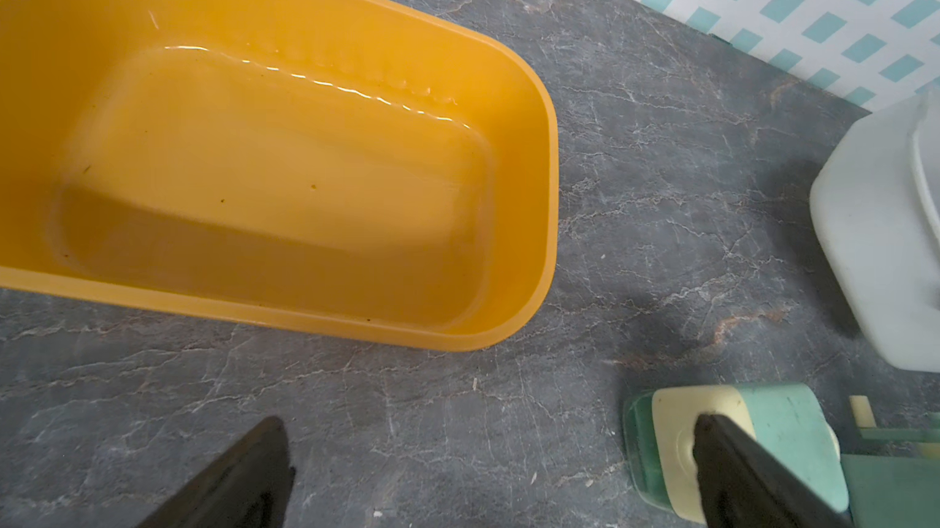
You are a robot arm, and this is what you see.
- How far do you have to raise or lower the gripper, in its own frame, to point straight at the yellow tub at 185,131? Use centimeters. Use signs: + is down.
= -2.4
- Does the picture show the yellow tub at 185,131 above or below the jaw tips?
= above
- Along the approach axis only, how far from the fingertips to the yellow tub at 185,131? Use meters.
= 0.154
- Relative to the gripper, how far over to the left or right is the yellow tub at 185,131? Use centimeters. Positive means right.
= -16.3
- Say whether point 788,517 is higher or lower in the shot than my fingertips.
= lower
